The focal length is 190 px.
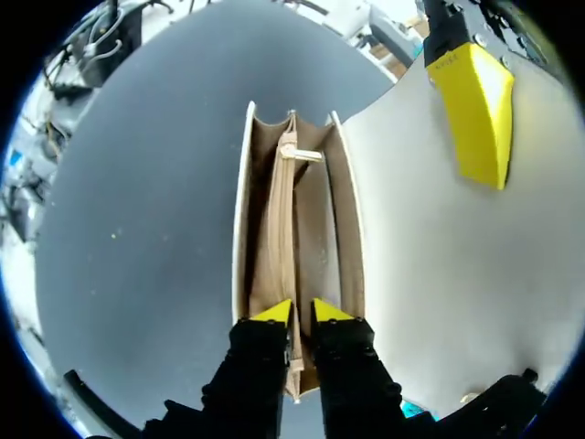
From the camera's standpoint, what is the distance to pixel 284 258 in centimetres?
10.6

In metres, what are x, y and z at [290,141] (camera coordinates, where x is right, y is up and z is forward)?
(-0.008, 0.055, 0.116)

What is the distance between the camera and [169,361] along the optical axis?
14.8cm

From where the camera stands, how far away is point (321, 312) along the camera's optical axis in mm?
89

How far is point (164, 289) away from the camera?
0.527 feet

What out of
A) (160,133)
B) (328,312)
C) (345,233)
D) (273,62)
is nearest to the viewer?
(328,312)

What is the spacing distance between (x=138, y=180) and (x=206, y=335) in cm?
18.8

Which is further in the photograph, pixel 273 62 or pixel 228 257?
pixel 273 62

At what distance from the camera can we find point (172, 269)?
0.548ft

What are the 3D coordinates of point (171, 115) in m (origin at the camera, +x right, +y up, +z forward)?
(-0.156, 0.133, 0.163)

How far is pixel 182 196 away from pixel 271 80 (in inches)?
8.35

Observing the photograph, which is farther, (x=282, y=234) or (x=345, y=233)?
(x=345, y=233)

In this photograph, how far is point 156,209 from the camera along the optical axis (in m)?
0.16

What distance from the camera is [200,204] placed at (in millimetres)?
186

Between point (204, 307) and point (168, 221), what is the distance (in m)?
0.10

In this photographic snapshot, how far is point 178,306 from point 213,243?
0.272ft

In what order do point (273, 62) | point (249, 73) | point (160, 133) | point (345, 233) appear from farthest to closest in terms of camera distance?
point (273, 62) → point (249, 73) → point (160, 133) → point (345, 233)

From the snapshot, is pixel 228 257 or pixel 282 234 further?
pixel 228 257

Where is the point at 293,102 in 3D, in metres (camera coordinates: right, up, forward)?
(-0.013, 0.187, 0.249)

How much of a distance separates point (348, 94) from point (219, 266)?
1.234ft

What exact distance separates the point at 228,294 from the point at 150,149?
18.8cm

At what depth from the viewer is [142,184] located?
0.15 meters

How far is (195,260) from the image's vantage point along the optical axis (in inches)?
7.12
